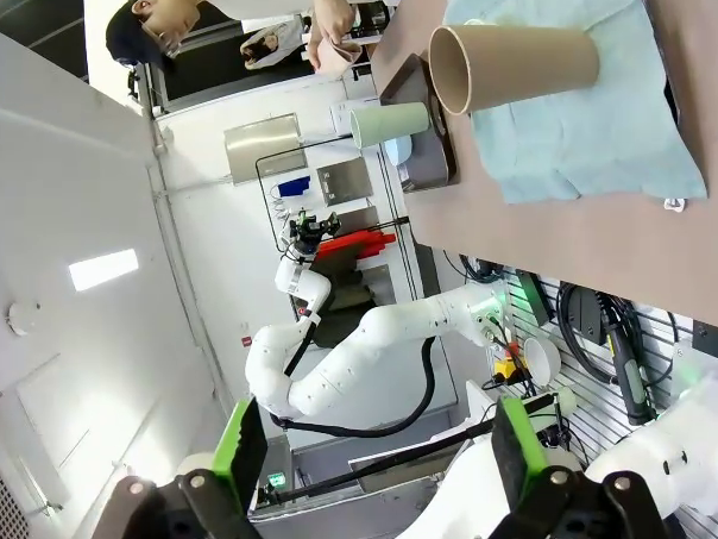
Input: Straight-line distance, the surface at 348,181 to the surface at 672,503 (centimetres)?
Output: 401.7cm.
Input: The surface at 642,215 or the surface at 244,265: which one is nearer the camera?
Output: The surface at 642,215.
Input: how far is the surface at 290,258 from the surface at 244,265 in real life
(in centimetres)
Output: 291.0cm.
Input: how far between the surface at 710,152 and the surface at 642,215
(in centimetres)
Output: 11.9cm.
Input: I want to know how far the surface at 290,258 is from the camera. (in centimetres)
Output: 131.5cm.
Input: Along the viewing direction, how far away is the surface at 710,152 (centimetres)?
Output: 26.0cm.
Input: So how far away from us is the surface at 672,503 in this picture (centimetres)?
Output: 32.9cm.
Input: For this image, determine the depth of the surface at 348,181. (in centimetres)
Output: 416.3cm.
